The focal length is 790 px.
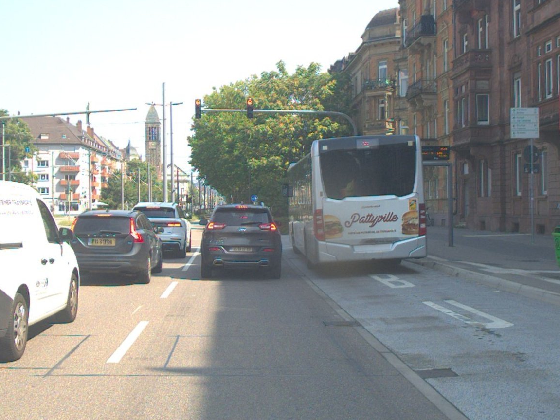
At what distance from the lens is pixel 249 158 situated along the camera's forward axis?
78.1 metres

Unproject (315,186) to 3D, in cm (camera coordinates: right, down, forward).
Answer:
(77, -51, 1743)

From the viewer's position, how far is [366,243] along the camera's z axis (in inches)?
689

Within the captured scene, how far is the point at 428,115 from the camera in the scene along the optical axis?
172 ft

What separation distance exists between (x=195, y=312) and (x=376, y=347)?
151 inches

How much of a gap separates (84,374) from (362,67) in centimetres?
7240

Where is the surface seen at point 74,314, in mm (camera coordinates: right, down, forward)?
(-2795, 1352, 10569)

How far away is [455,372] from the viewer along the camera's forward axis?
25.1 feet

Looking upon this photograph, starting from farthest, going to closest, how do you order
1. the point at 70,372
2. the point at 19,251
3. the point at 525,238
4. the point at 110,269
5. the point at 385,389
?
the point at 525,238, the point at 110,269, the point at 19,251, the point at 70,372, the point at 385,389

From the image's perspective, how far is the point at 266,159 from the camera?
73782 mm

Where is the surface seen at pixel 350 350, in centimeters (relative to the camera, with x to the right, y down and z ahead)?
(78, 149, 881)

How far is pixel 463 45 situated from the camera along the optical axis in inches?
1810

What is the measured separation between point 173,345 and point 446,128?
139ft

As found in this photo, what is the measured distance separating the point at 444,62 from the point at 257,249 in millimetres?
35075

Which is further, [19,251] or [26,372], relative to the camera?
[19,251]

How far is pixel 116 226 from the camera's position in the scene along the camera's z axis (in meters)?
15.6

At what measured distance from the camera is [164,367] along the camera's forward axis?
25.3ft

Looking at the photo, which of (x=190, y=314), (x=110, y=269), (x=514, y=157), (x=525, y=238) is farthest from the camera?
(x=514, y=157)

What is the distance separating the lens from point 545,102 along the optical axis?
30214mm

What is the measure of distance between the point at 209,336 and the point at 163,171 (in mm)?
46778

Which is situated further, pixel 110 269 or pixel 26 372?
pixel 110 269

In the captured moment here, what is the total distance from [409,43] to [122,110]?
26.2m

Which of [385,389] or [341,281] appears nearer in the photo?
[385,389]
